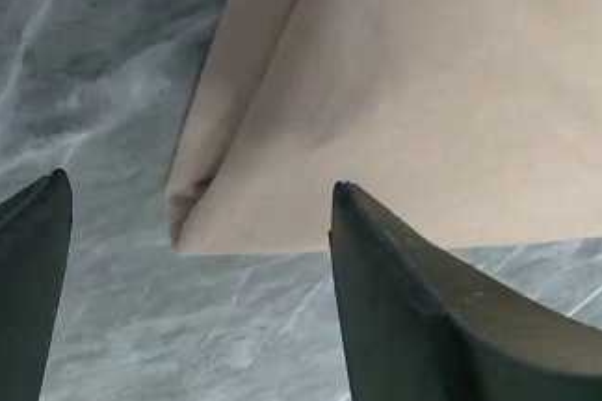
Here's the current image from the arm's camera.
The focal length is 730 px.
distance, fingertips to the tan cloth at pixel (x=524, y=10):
9 centimeters.
